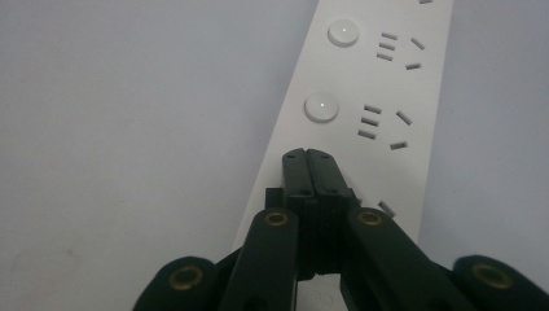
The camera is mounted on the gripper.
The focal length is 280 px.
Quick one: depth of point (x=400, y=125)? 11.8 centimeters.
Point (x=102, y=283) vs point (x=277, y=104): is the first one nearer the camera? Yes.
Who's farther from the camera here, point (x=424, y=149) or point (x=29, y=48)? Point (x=29, y=48).
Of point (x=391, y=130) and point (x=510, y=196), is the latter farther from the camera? Yes.
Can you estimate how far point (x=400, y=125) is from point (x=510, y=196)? 8.0 centimeters.
